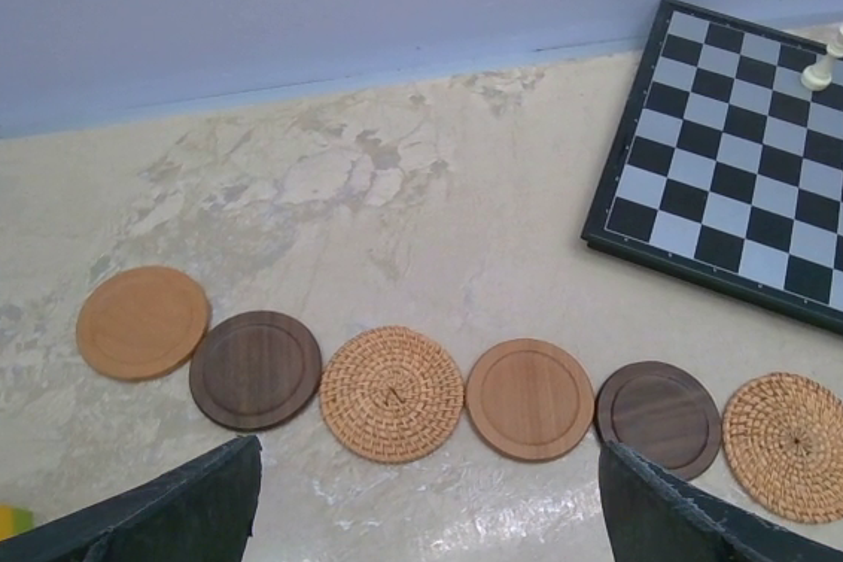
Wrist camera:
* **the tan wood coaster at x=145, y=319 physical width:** 9.0 cm
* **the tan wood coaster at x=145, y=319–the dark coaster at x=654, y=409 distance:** 36.5 cm
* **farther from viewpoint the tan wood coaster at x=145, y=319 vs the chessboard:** the chessboard
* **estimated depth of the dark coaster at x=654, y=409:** 40.6 cm
